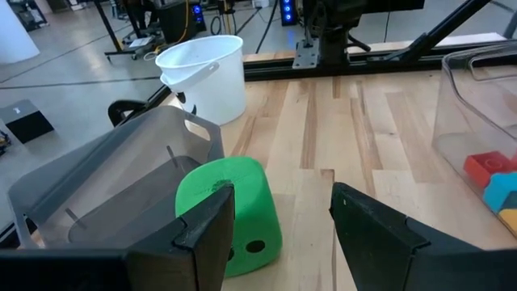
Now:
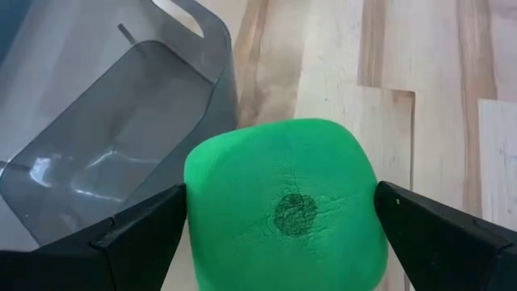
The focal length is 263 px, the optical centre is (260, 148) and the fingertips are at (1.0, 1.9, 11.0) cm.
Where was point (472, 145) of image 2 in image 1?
[370, 191]
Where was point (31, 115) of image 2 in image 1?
[101, 194]
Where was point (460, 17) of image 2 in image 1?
[357, 134]
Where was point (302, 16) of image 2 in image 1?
[270, 140]
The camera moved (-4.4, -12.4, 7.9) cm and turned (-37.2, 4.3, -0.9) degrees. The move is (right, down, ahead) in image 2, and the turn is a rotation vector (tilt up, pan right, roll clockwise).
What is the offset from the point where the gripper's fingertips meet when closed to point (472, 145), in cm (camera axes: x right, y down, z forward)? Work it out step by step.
In image 1: (370, 191)
Lens distortion: small
Corrected for the turn = (370, 191) rotated by (37.2, -4.3, 0.9) degrees = (358, 12)
Disparity in y = 12 - 145 = -133 px
Pixels from centre = 12 - 148 = -136 px
Depth = (focal length · move down - pixels from centre · move ahead) / disparity = (263 · (-12.4) - (-136) · 7.9) / (-133) = (-3261.2 - (-1074.4)) / (-133) = -2186.8 / (-133) = 16.4 cm
Right of the camera ≈ 13.4 cm
Down from the camera ≈ -0.2 cm
From the fingertips = (right, down, depth) - fingertips = (13.4, -0.2, 16.4) - (1.0, 1.9, 11.0) = (12.4, -2.1, 5.4) cm
Between the fingers? no
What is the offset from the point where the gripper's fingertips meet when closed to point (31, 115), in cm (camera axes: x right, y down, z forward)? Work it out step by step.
In image 1: (101, 194)
Lens distortion: small
Corrected for the turn = (101, 194) rotated by (37.2, -4.3, 0.9) degrees = (52, 6)
Disparity in y = 6 - 115 = -109 px
Pixels from centre = 6 - 148 = -142 px
Depth = (focal length · move down - pixels from centre · move ahead) / disparity = (263 · (-12.4) - (-142) · 7.9) / (-109) = (-3261.2 - (-1121.8)) / (-109) = -2139.4 / (-109) = 19.6 cm
Right of the camera ≈ -17.4 cm
Down from the camera ≈ -2.4 cm
From the fingertips = (right, down, depth) - fingertips = (-17.4, -2.4, 19.6) - (1.0, 1.9, 11.0) = (-18.4, -4.3, 8.6) cm
Between the fingers? no
